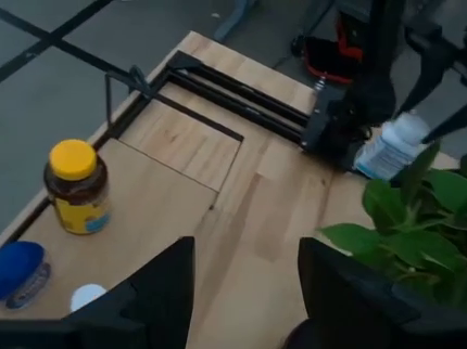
**Question:** If the arm must stay on the far side of the blue cap near 13,262 from the plant, which side of the blue cap near 13,262 should it be on, left or right?
**Answer:** Left

**Question:** If a radar at the camera scanned the scene, which of the plant or the blue cap near 13,262 would give the shorter echo delay?
**Answer:** The plant

**Question:** Suppose a fan blew on the plant from the side that faces away from the centre of the picture. Which way would it get pushed, right or left?
**Answer:** Left

**Question:** Interpolating halfway from the blue cap near 13,262 toward the white bottle near 389,152, is the new point to the right or left of where you started?
**Answer:** Right

**Question:** After spinning the image half a turn, is the white bottle near 389,152 on the right-hand side?
**Answer:** No

